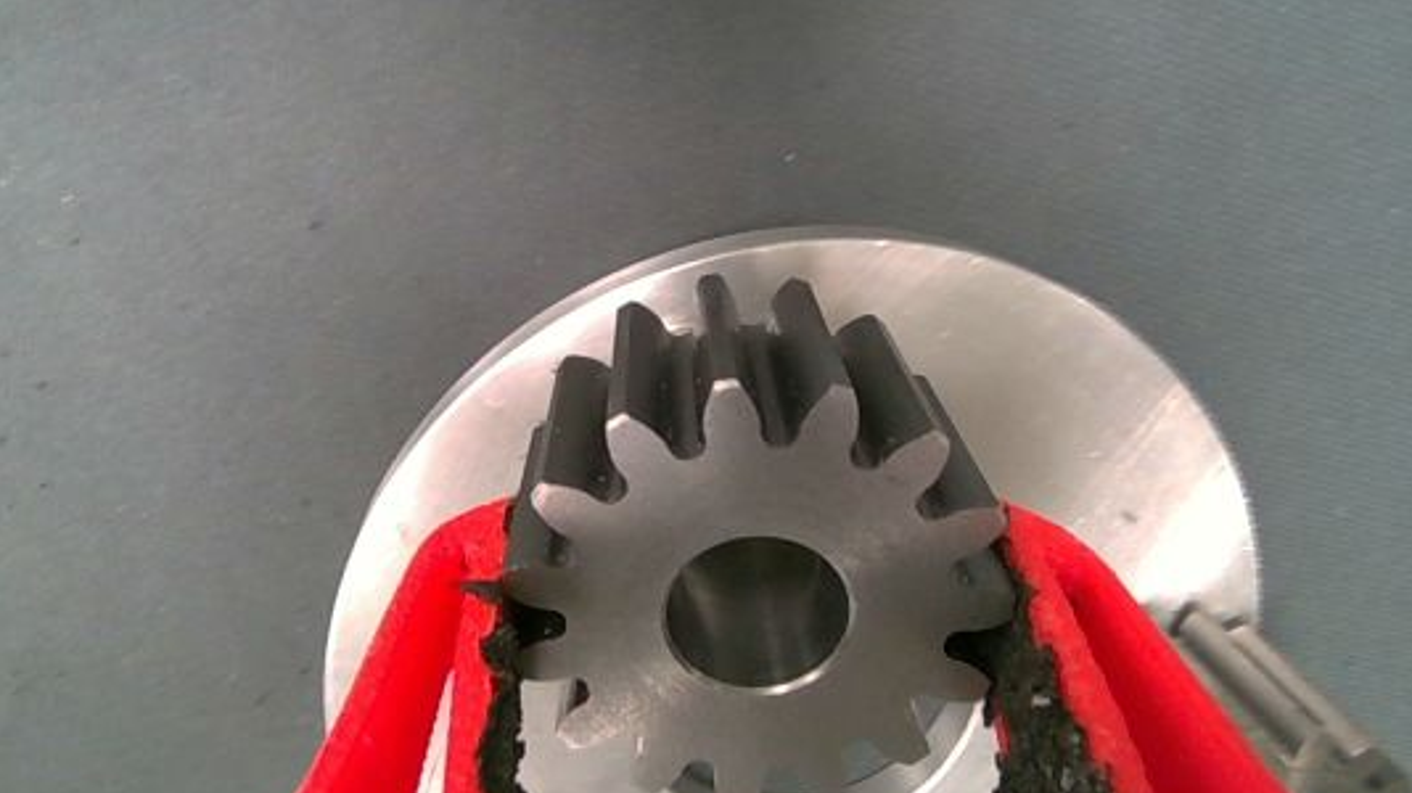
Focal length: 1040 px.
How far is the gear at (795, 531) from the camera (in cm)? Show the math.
Actual size ~ 4.0 cm
Edges: (505, 582), (992, 497)
Size in the image = sqrt((992 - 505)**2 + (582 - 497)**2) = 494 px
Distance = focal length * actual size / size in the image = 1040 * 4.0 / 494 = 8.4 cm
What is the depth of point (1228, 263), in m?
0.148
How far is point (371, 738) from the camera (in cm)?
7.0
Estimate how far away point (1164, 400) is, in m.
0.144
